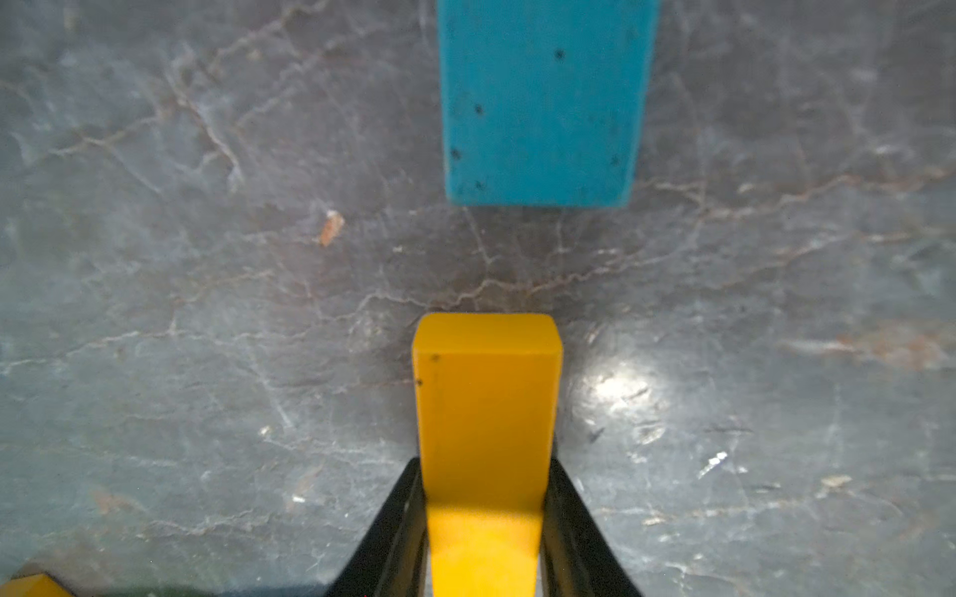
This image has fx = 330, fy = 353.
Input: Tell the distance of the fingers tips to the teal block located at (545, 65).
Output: 9.4 centimeters
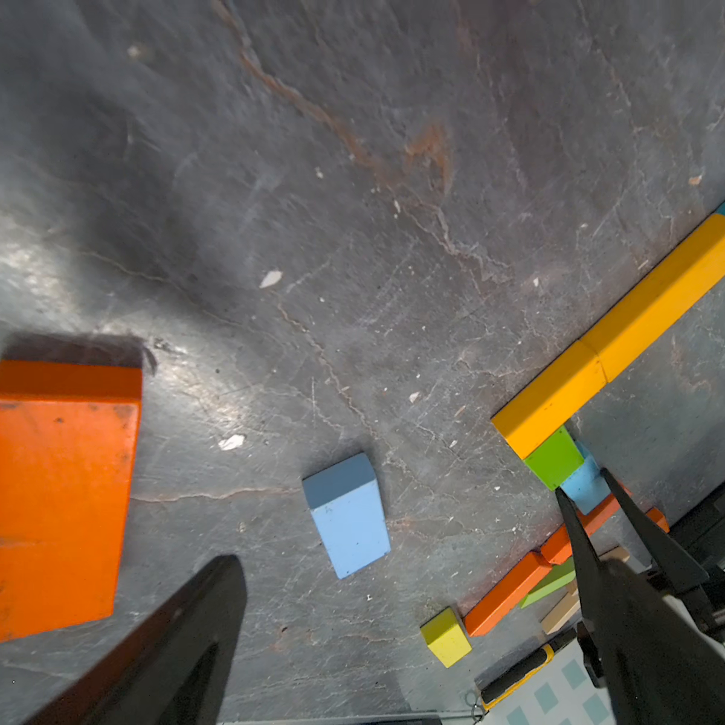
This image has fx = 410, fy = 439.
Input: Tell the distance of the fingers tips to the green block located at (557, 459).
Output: 16.7 centimeters
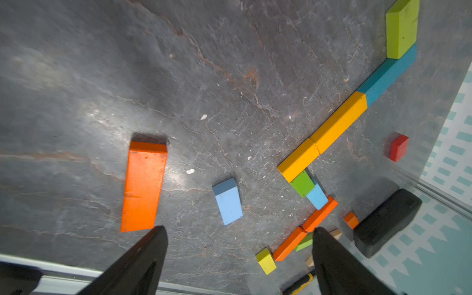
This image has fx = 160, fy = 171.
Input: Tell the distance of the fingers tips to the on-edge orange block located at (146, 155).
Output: 9.5 centimeters
